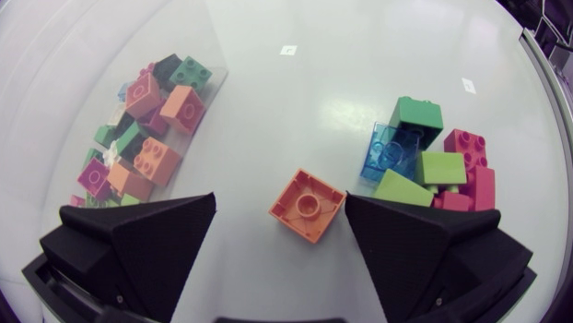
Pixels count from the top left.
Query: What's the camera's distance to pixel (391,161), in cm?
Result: 11.2 centimeters.
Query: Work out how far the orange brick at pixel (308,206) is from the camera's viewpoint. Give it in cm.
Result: 11.2 centimeters.
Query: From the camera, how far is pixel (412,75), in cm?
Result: 15.6 centimeters.
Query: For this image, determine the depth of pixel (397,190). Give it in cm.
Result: 9.7 centimeters.
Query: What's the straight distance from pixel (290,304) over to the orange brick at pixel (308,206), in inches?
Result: 2.6 inches.
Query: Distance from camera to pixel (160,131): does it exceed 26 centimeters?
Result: No.
